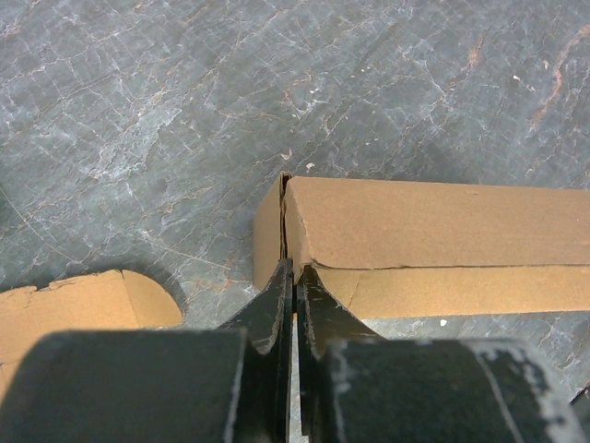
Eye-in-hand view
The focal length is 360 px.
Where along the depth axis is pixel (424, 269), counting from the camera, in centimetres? 14.3 centimetres
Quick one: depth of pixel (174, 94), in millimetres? 330 millimetres
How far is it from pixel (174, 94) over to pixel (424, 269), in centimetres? 28.4 centimetres
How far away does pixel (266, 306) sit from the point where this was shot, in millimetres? 97 millimetres
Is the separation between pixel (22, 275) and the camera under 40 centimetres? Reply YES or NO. YES
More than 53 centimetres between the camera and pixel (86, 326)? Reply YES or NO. NO
